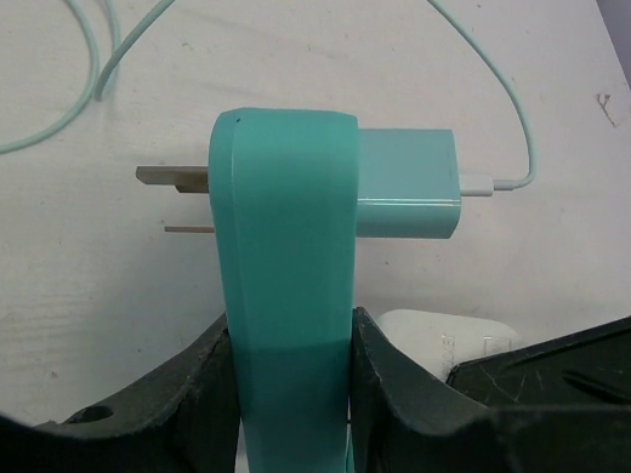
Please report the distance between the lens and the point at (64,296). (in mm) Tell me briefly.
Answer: The z-distance from the camera to the point at (64,296) is 193 millimetres.
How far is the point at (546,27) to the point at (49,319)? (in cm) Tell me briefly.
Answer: distance from the point at (546,27) to the point at (49,319) is roughly 56 centimetres
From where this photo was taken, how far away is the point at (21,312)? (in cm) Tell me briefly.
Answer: Looking through the camera, the point at (21,312) is about 18 centimetres away.
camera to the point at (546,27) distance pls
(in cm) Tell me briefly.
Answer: Seen from the camera, the point at (546,27) lies at a depth of 52 centimetres.
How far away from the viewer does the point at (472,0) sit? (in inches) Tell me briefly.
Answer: The point at (472,0) has a depth from the camera of 18 inches.
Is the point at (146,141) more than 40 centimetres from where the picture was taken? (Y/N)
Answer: N
